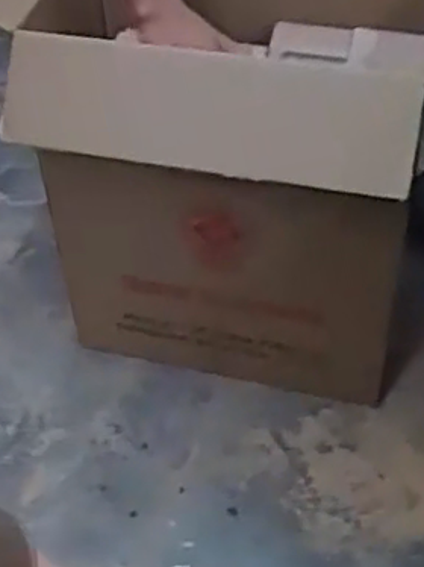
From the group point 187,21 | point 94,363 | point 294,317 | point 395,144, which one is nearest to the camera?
point 395,144

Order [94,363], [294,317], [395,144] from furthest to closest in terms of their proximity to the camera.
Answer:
1. [94,363]
2. [294,317]
3. [395,144]

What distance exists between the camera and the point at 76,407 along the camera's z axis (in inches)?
54.40

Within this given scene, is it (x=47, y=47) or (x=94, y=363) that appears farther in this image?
(x=94, y=363)

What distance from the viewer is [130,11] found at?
1.061 metres

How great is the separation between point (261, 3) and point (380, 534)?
2.320 feet

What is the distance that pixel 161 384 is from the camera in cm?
137.2

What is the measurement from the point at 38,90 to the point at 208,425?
0.554 metres

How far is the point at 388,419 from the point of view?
132.8 cm

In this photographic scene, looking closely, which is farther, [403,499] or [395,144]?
[403,499]

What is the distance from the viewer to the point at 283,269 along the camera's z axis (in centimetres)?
114.5

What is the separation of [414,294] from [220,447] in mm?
488

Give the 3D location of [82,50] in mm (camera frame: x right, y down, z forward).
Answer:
(-144, -258, 996)

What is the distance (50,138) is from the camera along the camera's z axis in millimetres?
998

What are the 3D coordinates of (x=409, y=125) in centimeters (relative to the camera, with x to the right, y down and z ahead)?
(20.1, -16.2, 93.4)

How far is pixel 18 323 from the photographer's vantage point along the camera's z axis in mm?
1547

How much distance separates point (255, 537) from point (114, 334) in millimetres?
366

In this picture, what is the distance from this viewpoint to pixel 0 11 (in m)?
1.013

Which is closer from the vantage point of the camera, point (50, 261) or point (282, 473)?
point (282, 473)

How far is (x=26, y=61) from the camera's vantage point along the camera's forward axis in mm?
1007

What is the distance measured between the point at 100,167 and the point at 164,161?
84 mm

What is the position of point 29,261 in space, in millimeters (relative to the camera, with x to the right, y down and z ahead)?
(-314, -38, 1548)

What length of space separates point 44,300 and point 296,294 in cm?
51.5
